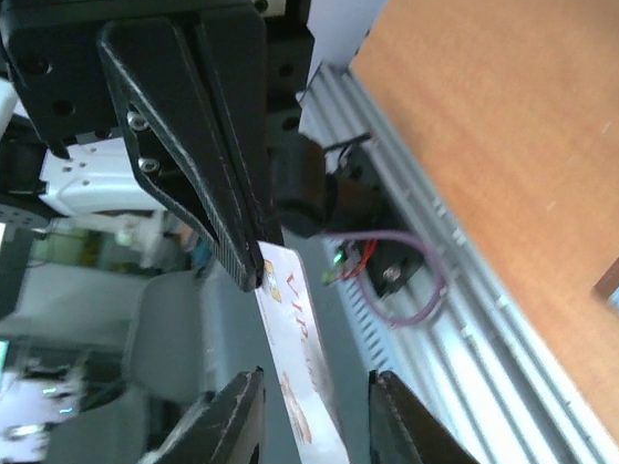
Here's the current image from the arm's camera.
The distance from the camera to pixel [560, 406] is 28 cm.
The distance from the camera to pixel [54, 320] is 282 cm.
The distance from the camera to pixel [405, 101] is 48 cm.
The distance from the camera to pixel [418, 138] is 45 cm.
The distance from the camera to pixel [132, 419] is 149 cm.
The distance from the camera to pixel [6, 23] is 12 cm.
